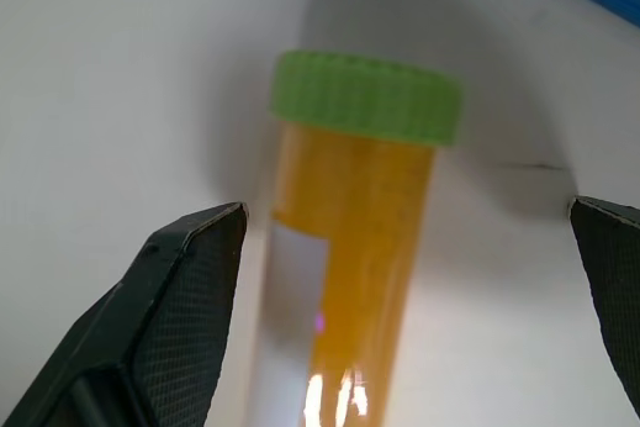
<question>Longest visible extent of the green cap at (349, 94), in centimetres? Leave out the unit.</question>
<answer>3.2</answer>
